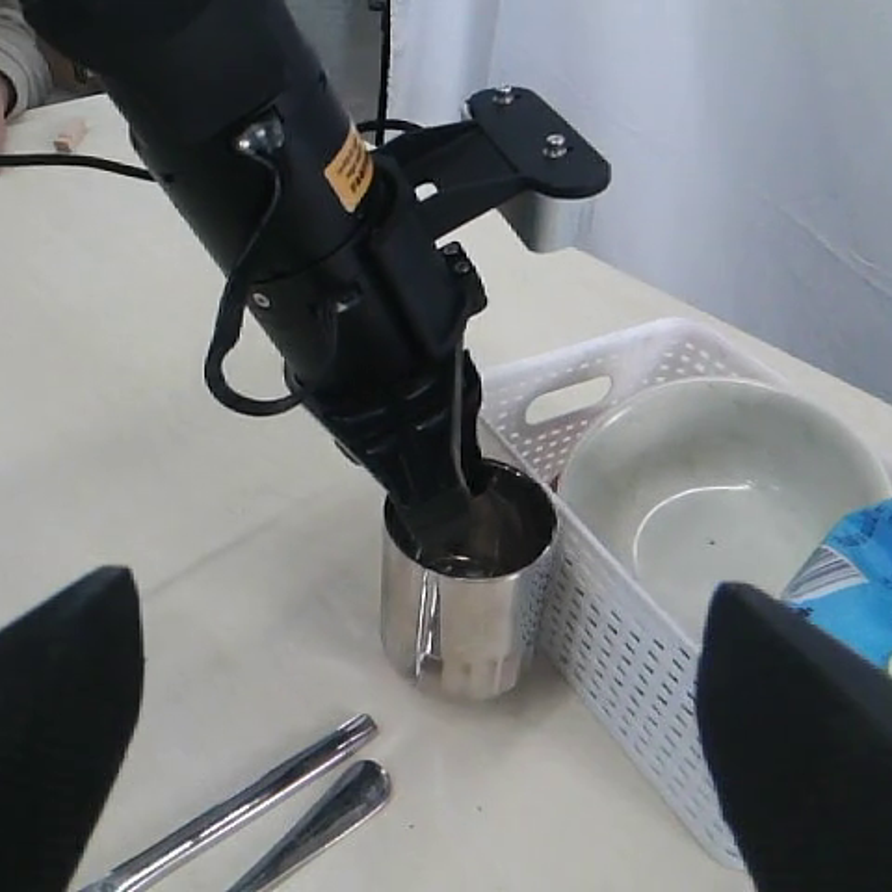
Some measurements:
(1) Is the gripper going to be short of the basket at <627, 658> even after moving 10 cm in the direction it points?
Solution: yes
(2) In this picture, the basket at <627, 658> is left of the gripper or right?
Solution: right
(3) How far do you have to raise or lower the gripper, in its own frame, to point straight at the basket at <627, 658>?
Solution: down by 13.6 cm
